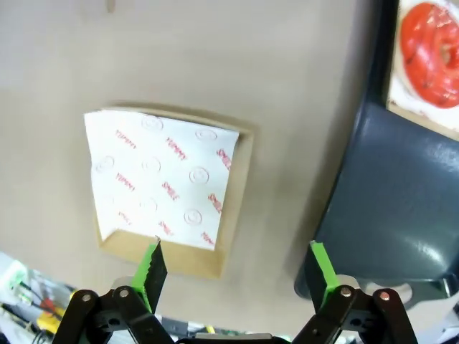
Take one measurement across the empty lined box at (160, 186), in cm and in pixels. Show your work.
True span ≈ 14.1 cm
Opposite edges: (90, 175), (242, 200)
Span in the image = sqrt((242 - 90)^2 + (200 - 175)^2) = 154 px
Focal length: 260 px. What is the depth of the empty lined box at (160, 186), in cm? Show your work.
Depth = focal length * true span / span in the image = 260 * 14.1 / 154 = 23.8 cm
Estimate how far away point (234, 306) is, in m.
0.297
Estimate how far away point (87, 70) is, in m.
0.204
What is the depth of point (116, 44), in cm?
19.6
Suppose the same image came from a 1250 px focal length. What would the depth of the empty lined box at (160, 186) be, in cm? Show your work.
Depth = focal length * true span / span in the image = 1250 * 14.1 / 154 = 114.4 cm
